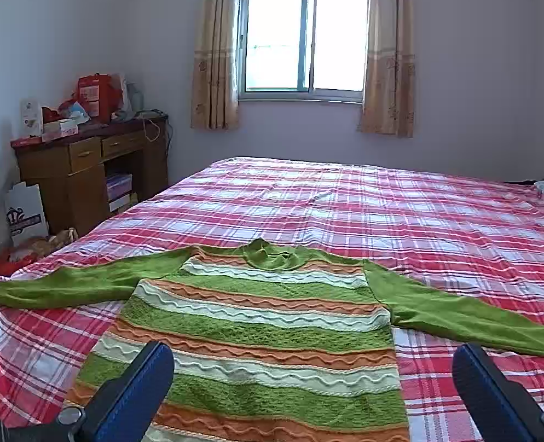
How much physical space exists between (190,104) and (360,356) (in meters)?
2.552

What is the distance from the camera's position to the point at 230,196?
1082 mm

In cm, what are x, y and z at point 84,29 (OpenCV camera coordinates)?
(-154.2, -154.9, 206.8)

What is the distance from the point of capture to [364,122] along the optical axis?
2.241 metres

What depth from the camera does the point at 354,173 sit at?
144.2 cm

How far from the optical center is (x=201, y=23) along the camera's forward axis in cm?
222.3

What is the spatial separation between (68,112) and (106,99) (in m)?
0.382

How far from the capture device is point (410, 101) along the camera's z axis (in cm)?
207.3

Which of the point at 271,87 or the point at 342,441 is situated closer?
the point at 342,441

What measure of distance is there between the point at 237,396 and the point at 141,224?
612mm

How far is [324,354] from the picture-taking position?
0.402 metres

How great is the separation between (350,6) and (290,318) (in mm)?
2468

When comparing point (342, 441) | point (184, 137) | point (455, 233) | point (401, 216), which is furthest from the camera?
point (184, 137)

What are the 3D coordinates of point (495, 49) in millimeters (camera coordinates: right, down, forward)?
(1559, -1299, 1806)

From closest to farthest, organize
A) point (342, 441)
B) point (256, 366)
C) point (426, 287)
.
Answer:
point (342, 441), point (256, 366), point (426, 287)

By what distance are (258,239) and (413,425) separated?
489 mm

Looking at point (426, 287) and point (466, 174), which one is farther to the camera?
point (466, 174)

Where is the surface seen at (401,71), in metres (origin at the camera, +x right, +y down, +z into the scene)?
(0.848, -1.040, 2.010)

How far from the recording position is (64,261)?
633 millimetres

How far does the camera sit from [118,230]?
807 mm

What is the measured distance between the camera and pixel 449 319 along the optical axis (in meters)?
0.452

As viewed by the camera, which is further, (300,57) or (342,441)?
(300,57)

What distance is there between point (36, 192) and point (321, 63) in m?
2.161
